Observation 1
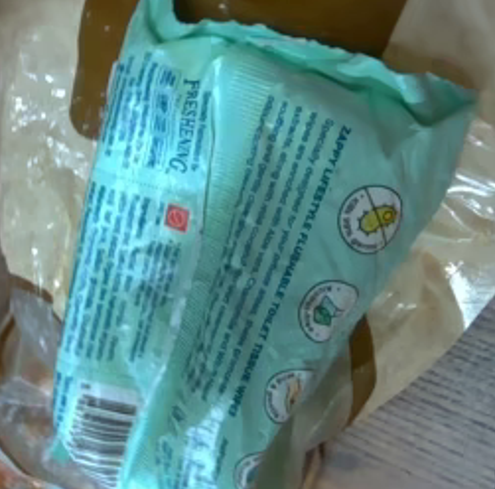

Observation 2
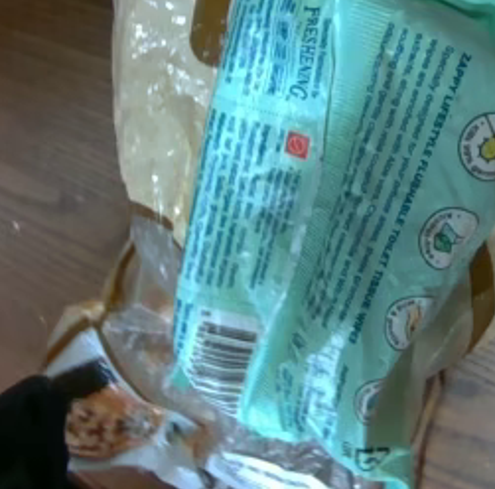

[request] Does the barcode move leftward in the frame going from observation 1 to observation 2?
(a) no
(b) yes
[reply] a
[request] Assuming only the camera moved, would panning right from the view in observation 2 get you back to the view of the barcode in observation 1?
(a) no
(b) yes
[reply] b
